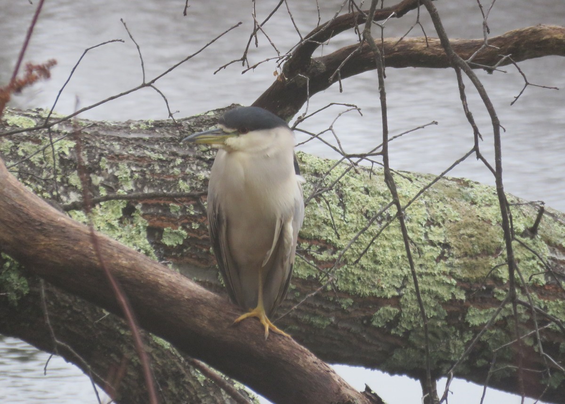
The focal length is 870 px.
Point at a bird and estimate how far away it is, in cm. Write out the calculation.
Position in the image: (254, 208)
Endpoints: (248, 106), (265, 339)
Size in pixels = sqrt((265 - 248)**2 + (339 - 106)**2) = 234 px
Actual size ~ 41.0 cm
Distance = focal length * actual size / size in pixels = 870 * 41.0 / 234 = 152.4 cm
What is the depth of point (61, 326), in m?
1.54
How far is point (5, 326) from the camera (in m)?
1.54
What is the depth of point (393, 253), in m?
1.76
